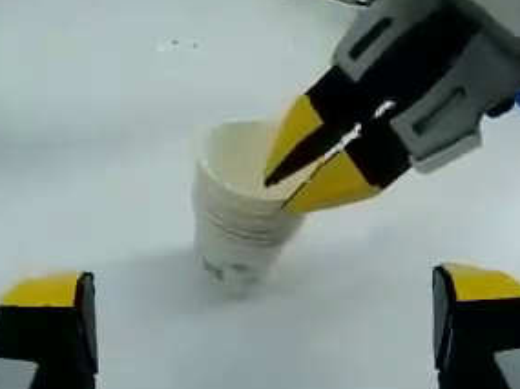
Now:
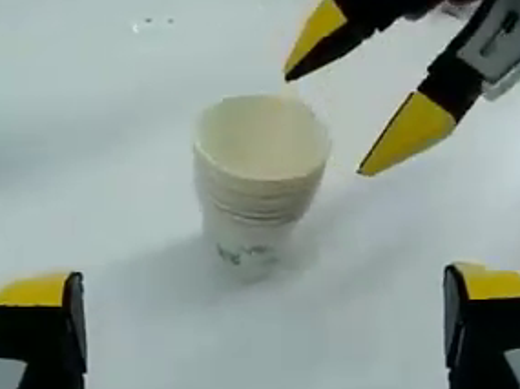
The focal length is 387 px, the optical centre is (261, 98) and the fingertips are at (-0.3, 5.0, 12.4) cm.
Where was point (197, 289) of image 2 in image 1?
[183, 299]
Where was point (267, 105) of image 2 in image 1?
[266, 130]
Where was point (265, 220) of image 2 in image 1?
[254, 239]
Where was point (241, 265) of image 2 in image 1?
[225, 281]
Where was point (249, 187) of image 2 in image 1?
[248, 205]
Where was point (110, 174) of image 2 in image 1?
[117, 179]
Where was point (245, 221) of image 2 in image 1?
[235, 239]
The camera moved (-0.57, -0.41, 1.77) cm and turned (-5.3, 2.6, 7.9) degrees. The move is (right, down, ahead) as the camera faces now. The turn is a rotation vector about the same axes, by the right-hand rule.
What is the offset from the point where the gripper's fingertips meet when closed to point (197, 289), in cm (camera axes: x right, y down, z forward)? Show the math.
In image 1: (183, 299)
Lens distortion: too large to triangulate
Depth ≈ 25.1 cm
Right of the camera ≈ -4.6 cm
Down from the camera ≈ 13.7 cm
From the fingertips = (right, down, depth) − fingertips = (-4.6, 13.7, 25.1) − (-0.3, 5.0, 12.4) = (-4.3, 8.7, 12.7) cm
Would the fingertips close on that exact spot? no
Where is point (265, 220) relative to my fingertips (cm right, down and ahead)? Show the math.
In image 1: (254, 239)
Lens distortion: too large to triangulate
Depth ≈ 20.7 cm
Right of the camera ≈ 0.2 cm
Down from the camera ≈ 6.7 cm
From the fingertips = (right, down, depth) − fingertips = (0.2, 6.7, 20.7) − (-0.3, 5.0, 12.4) = (0.5, 1.7, 8.3) cm
Would the fingertips close on that exact spot? no
